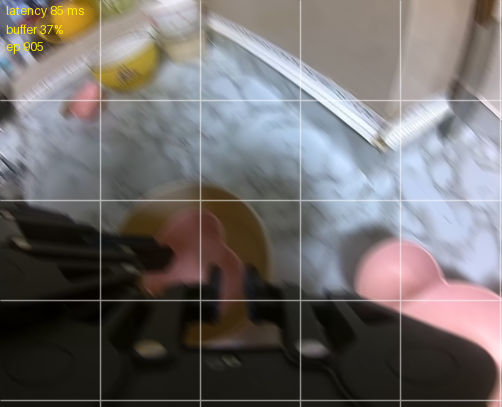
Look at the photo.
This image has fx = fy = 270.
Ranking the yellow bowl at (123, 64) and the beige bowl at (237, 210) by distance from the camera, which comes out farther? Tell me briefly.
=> The yellow bowl, by depth.
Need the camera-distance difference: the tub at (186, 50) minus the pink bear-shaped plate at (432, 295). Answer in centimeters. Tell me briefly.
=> Close to 26.6 cm.
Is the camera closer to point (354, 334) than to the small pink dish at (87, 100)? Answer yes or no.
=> yes
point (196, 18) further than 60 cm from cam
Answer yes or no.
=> no
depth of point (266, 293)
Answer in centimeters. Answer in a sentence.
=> That's 10.3 cm.
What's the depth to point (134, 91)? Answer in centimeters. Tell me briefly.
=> Somewhere near 43.9 cm.
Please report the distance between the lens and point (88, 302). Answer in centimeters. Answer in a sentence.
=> That's 7.8 cm.
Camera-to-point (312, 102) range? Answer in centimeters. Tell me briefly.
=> Approximately 31.2 cm.
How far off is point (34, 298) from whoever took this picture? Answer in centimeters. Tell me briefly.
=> Roughly 5.8 cm from the viewpoint.
